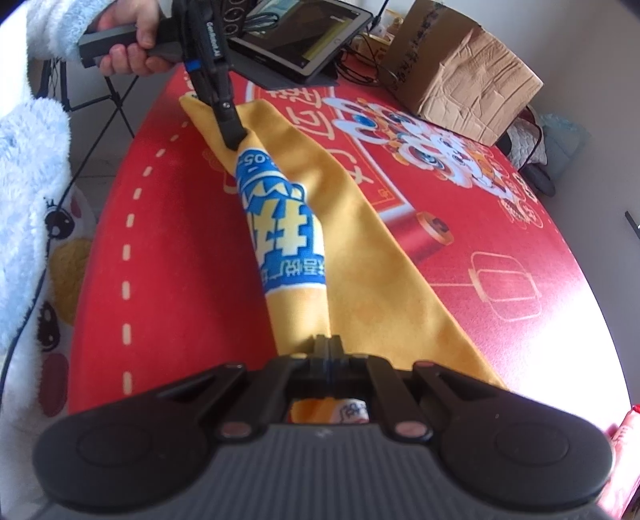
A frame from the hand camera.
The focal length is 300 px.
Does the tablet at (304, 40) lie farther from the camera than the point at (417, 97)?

No

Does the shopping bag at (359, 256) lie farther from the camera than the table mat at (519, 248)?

No

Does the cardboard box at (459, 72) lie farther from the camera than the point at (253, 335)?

Yes

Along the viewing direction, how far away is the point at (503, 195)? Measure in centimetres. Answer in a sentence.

Along the camera's viewing axis, the point at (503, 195) is 48 centimetres out.

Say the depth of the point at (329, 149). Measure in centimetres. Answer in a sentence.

Measured from the camera, the point at (329, 149) is 32 centimetres away.

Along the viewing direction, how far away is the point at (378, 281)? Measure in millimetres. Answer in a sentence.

The point at (378, 281) lies at roughly 200 millimetres from the camera.

